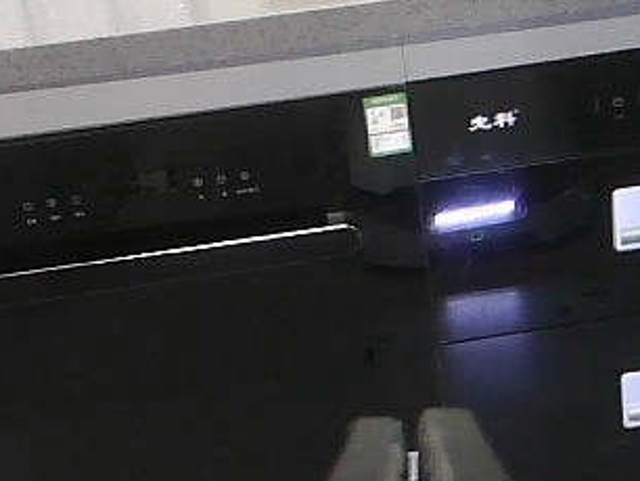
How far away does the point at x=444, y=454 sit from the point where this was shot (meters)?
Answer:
0.107 meters
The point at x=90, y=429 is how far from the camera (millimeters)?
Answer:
1209 millimeters
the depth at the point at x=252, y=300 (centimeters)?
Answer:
115.1 centimeters
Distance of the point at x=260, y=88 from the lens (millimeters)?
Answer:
1062 millimeters
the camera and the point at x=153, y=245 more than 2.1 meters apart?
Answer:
nope
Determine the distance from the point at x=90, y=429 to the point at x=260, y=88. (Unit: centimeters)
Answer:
43.9 centimeters
